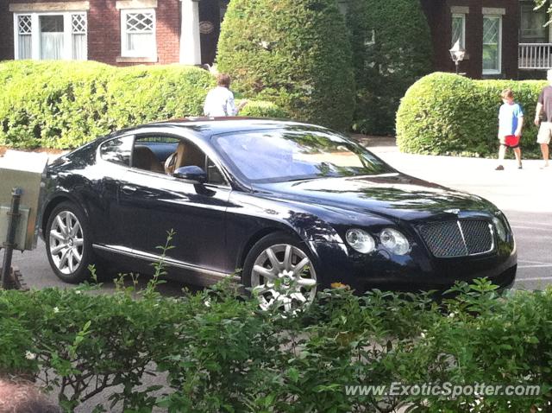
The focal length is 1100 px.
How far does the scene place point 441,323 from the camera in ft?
14.4

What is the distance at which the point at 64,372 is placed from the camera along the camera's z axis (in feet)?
13.2

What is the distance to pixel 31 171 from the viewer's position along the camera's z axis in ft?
27.5

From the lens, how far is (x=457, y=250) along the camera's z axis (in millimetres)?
7992

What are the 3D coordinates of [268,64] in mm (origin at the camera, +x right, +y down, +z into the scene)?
(-162, -3134, 24406)

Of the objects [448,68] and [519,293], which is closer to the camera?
[519,293]

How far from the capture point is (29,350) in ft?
13.3

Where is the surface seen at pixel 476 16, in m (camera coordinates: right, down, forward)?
(6.06, -5.72, 33.38)

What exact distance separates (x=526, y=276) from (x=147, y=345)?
6.57 meters

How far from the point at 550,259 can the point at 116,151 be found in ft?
14.8

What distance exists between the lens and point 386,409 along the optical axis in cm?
427

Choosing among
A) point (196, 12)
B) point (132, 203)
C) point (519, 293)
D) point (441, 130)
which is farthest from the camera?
point (196, 12)

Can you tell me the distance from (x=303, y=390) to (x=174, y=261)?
477 cm

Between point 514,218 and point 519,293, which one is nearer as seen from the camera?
point 519,293

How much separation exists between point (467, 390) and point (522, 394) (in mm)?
199

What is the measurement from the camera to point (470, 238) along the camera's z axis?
26.7 feet

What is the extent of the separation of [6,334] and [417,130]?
1991cm

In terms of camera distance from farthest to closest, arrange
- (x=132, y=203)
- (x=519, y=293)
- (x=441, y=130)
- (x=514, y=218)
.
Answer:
(x=441, y=130), (x=514, y=218), (x=132, y=203), (x=519, y=293)

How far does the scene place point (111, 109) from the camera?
23.4 m

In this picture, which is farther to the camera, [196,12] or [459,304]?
[196,12]

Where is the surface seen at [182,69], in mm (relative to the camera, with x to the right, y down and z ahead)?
(-1894, -2767, 22359)

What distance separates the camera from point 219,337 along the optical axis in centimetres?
407

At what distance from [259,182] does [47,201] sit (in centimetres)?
255
